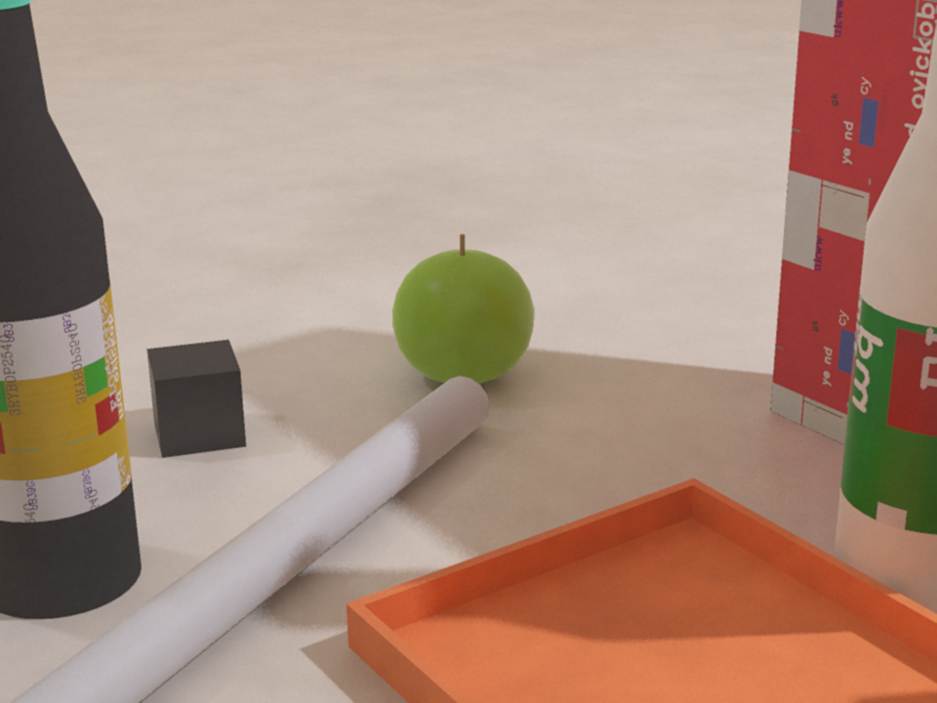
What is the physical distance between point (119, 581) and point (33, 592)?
31 millimetres

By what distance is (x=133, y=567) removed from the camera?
21.74 inches

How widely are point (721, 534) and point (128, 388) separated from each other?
1.002ft

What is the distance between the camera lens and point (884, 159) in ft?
1.965

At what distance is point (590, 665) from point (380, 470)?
0.134m

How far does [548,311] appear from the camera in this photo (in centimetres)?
80.8

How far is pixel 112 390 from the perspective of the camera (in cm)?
52.3

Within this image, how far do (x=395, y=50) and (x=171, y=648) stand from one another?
1.064 m

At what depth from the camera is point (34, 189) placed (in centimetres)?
48.3

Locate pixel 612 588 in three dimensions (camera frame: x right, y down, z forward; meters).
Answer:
(0.053, 0.087, 0.543)

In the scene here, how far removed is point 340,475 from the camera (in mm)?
579

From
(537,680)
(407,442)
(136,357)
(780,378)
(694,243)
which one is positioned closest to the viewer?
(537,680)

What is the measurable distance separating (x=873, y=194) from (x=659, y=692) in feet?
0.784

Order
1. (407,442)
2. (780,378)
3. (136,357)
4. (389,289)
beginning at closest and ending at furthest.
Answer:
(407,442)
(780,378)
(136,357)
(389,289)

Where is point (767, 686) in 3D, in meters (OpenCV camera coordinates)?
(0.098, 0.110, 0.486)

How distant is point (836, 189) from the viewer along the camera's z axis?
0.623 metres

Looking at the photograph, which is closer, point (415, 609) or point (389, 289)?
point (415, 609)

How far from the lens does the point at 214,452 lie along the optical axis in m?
0.655

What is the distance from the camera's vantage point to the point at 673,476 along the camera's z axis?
629 millimetres

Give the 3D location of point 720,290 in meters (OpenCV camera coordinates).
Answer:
(0.143, -0.034, 0.836)

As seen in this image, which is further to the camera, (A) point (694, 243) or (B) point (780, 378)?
(A) point (694, 243)

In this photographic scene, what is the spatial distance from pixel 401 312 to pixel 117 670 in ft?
0.893
